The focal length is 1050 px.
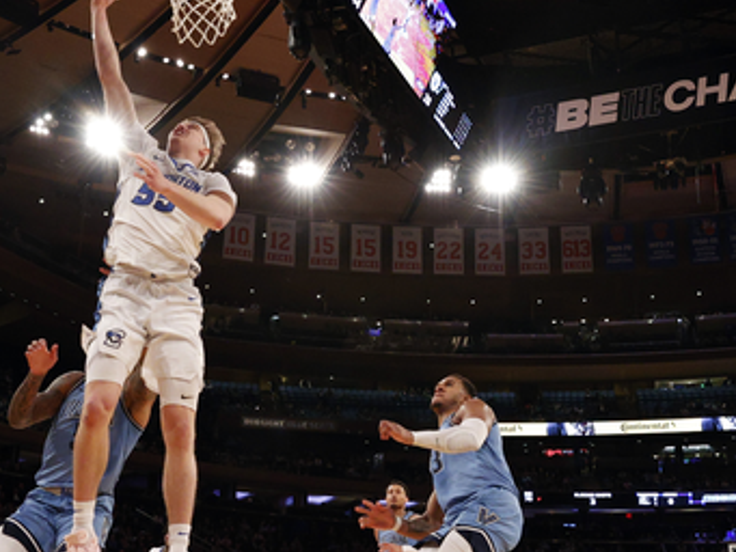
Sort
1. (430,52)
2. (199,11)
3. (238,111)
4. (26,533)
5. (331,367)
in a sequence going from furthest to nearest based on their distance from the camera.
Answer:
(331,367) → (238,111) → (430,52) → (199,11) → (26,533)

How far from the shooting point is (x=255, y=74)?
1915cm

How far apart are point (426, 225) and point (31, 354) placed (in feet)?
77.9

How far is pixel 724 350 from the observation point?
27.3m

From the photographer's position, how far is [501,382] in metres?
30.6

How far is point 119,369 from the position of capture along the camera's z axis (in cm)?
462

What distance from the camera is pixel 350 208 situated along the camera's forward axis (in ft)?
89.6

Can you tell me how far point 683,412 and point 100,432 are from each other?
25875mm

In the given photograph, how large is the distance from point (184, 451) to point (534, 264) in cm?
2466

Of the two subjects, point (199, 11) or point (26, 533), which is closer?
point (26, 533)

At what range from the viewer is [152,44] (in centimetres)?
1799

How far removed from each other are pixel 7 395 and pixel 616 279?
16.6 m

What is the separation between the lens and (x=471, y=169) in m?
12.9

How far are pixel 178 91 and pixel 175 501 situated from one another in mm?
15670

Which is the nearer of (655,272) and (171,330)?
(171,330)

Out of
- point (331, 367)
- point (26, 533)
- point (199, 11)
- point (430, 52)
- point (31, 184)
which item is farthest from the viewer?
point (331, 367)

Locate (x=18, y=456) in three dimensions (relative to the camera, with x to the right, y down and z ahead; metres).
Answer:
(-7.90, 4.14, 24.89)

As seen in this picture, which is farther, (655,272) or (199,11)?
(655,272)

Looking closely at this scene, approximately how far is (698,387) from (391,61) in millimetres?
21545

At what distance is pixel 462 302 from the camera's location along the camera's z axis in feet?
101

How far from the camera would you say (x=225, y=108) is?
2057 centimetres

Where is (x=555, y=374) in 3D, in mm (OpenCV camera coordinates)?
(5369, 2806, 29518)

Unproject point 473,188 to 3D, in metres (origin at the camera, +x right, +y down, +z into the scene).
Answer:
(1.48, -1.22, 14.62)
